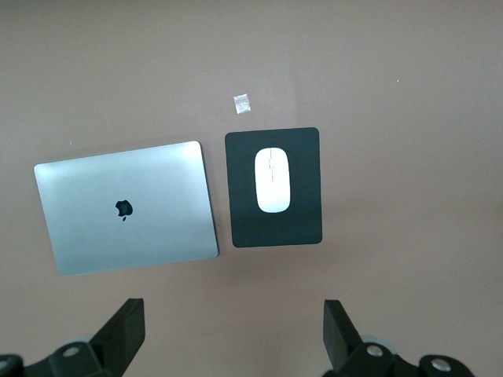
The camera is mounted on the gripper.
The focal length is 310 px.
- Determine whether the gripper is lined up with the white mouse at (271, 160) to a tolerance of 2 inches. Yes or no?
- No.
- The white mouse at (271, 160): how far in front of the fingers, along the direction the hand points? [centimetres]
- 37.3 centimetres.
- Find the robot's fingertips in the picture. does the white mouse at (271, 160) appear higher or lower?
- Higher.
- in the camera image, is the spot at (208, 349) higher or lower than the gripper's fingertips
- Lower.
